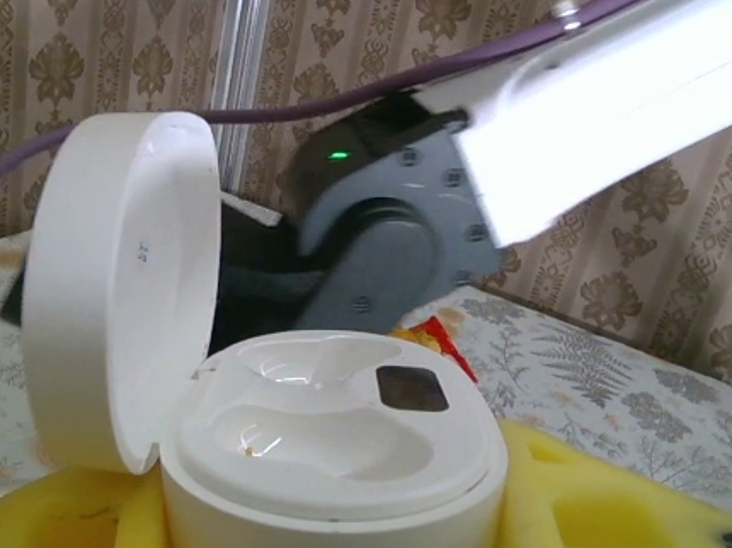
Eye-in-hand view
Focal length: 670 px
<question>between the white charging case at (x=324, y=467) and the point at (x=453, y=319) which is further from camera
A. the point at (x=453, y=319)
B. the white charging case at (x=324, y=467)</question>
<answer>A</answer>
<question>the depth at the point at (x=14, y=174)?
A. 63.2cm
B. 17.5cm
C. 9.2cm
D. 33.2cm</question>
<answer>A</answer>
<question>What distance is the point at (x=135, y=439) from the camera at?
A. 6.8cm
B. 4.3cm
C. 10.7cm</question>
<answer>A</answer>
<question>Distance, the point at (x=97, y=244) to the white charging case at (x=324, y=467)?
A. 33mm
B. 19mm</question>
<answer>A</answer>
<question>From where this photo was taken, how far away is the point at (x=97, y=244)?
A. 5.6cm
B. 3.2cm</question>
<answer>A</answer>
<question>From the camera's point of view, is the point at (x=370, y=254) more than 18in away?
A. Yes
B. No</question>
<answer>B</answer>
